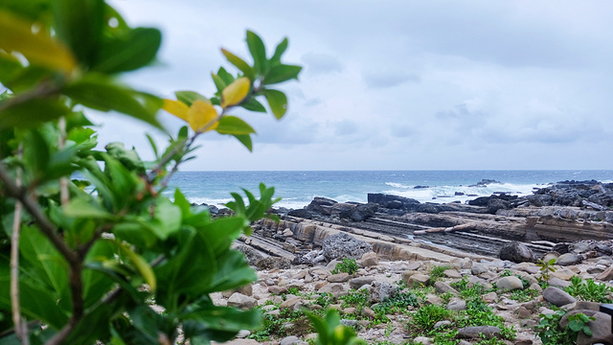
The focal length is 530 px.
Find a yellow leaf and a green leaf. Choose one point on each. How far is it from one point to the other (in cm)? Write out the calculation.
Yellow leaf: pixel (142, 267), depth ≈ 48.6 cm
Green leaf: pixel (114, 98), depth ≈ 40.7 cm
Offset in the image plane ≈ 14.6 cm
Depth offset = 48.6 - 40.7 = 7.9 cm
Total distance = sqrt(offset in the image plane^2 + depth offset^2) = sqrt(14.6^2 + 7.9^2) = 16.6 cm
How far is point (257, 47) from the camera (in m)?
0.695
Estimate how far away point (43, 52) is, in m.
0.375
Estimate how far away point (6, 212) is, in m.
0.621
